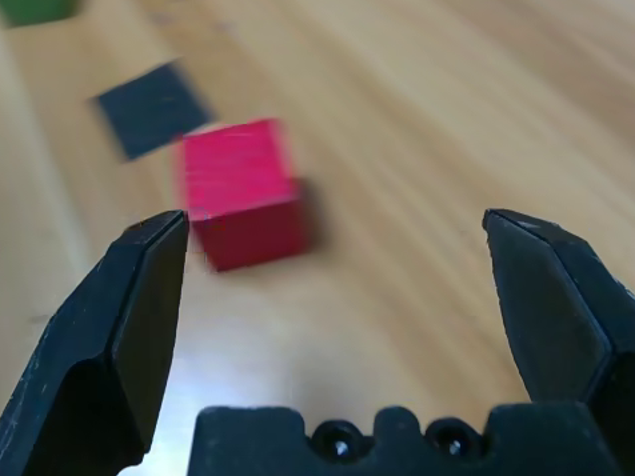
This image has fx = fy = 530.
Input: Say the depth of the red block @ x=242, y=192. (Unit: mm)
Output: The z-distance from the camera to the red block @ x=242, y=192 is 176 mm.
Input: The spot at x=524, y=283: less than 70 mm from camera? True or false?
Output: false
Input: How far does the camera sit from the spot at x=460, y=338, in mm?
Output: From where the picture was taken, the spot at x=460, y=338 is about 188 mm away.
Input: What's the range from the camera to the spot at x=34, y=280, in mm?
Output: Measured from the camera, the spot at x=34, y=280 is 209 mm away.
